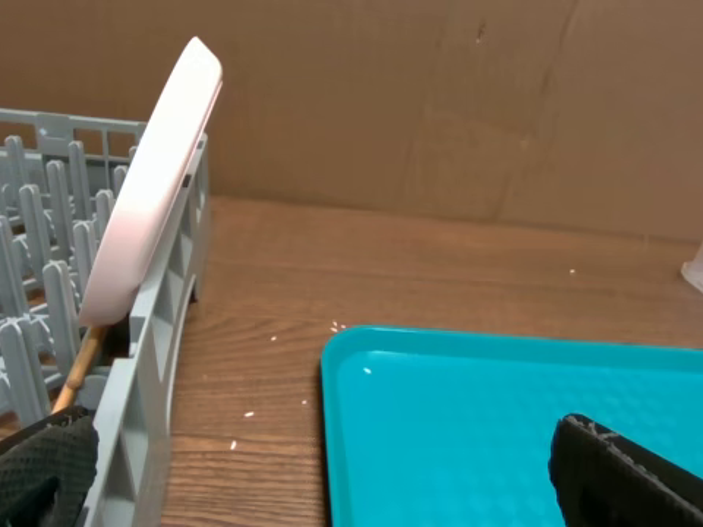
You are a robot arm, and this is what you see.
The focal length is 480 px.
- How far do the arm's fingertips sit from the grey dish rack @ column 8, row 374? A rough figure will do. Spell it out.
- Two hundred four millimetres
